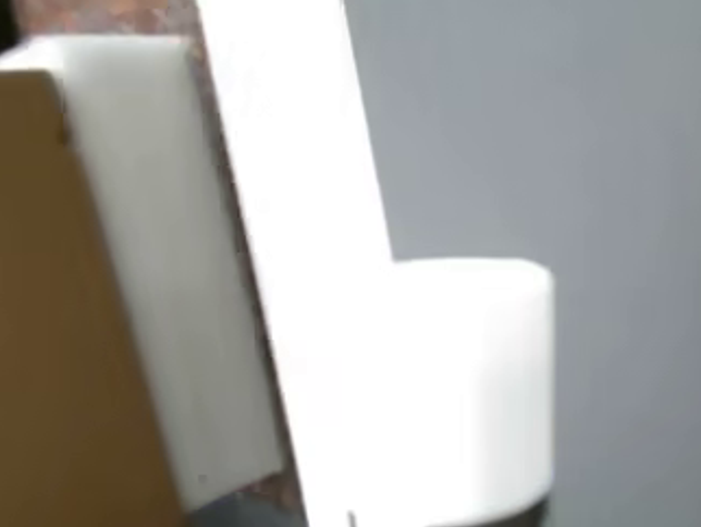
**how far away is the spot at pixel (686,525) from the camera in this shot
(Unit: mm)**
The depth is 256 millimetres.

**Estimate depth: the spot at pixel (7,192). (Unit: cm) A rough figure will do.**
It's 61 centimetres away.

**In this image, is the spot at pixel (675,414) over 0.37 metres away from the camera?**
no

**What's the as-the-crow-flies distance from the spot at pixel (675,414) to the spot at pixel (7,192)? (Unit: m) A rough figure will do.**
About 0.52 metres apart.

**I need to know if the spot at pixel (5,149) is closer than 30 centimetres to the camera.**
no

